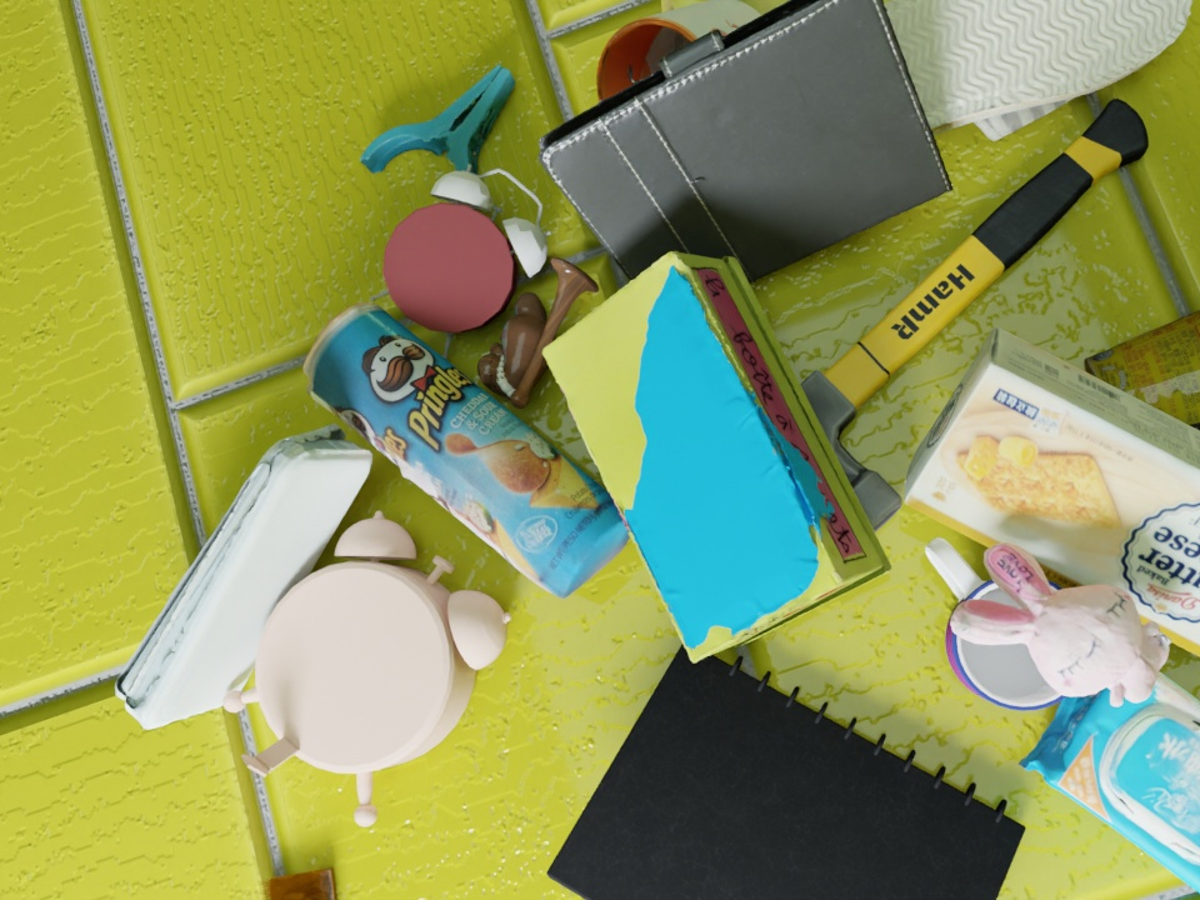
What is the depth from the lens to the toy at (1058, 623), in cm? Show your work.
Edges: (966, 599), (1150, 696)
Physical size across the line of sight: about 11.0 cm
Apparent size = sqrt((1150 - 966)^2 + (696 - 599)^2) = 208 px
Focal length: about 1150 px
Distance from the camera = focal length * physical size / apparent size = 1150 * 11.0 / 208 = 60.8 cm
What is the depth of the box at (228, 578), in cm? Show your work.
Edges: (338, 428), (147, 730)
Physical size across the line of sight: about 22.4 cm
Apparent size = sqrt((338 - 147)^2 + (730 - 428)^2) = 357 px
Distance from the camera = focal length * physical size / apparent size = 1150 * 22.4 / 357 = 72.2 cm
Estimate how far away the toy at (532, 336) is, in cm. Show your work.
Edges: (575, 264), (494, 392)
Physical size across the line of sight: about 10.0 cm
Apparent size = sqrt((575 - 494)^2 + (392 - 264)^2) = 151 px
Distance from the camera = focal length * physical size / apparent size = 1150 * 10.0 / 151 = 76.2 cm
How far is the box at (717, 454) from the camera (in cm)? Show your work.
Edges: (634, 278), (802, 612)
Physical size across the line of sight: about 22.7 cm
Apparent size = sqrt((802 - 634)^2 + (612 - 278)^2) = 374 px
Distance from the camera = focal length * physical size / apparent size = 1150 * 22.7 / 374 = 69.8 cm
